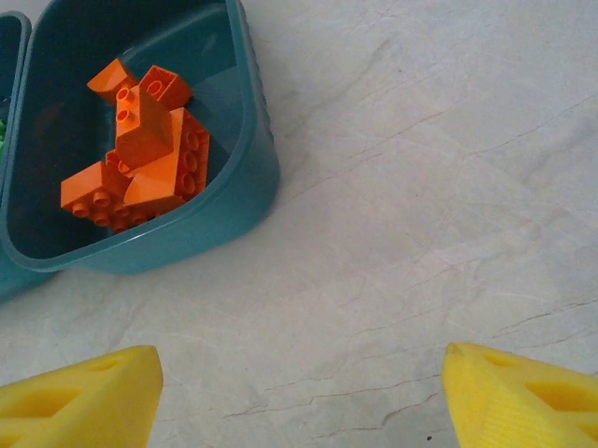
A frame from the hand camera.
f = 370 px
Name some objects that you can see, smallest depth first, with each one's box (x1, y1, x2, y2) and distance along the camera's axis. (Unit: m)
- orange toy brick: [116, 86, 174, 169]; 0.205 m
- orange toy brick: [124, 108, 210, 214]; 0.217 m
- orange toy brick: [61, 161, 153, 232]; 0.221 m
- orange toy brick: [106, 149, 137, 178]; 0.254 m
- orange toy brick: [139, 65, 192, 111]; 0.262 m
- teal plastic bin: [0, 0, 279, 273]; 0.266 m
- orange toy brick: [88, 59, 138, 105]; 0.277 m

